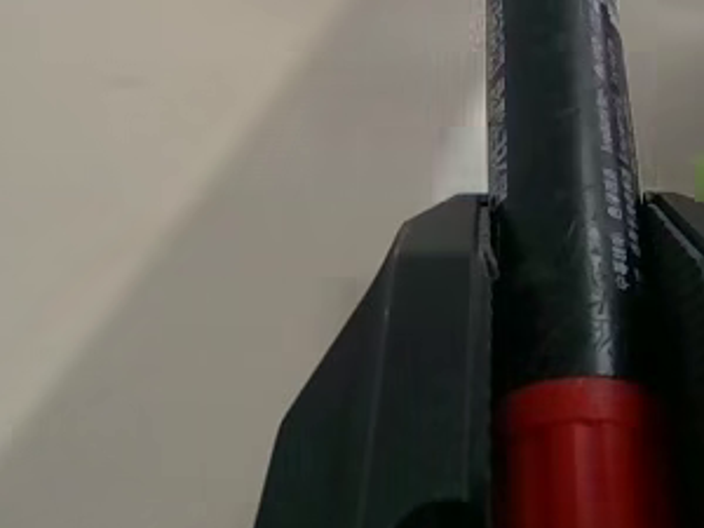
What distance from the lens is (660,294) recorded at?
0.082 meters

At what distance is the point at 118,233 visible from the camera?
388 mm

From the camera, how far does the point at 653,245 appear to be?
0.086 meters

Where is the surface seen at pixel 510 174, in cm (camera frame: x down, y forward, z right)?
(-0.9, 9.4, 1.6)

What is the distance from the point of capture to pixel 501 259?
8.8 cm

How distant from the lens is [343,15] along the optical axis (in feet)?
1.601

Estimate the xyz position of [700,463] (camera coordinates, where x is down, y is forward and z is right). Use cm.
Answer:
(1.5, 6.8, 2.6)

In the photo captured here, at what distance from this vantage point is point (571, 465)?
7.1 centimetres

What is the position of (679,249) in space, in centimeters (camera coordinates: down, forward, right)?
(-0.1, 7.7, 2.8)

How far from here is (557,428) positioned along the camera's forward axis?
0.238ft

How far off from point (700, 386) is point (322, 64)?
0.402 meters

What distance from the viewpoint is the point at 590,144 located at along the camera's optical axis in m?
0.093

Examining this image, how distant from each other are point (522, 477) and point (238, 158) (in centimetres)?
34.7

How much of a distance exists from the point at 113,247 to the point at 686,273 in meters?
0.329

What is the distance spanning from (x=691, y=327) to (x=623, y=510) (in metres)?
0.015

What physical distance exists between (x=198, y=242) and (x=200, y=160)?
0.057 m

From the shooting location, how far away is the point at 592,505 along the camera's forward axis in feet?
0.227
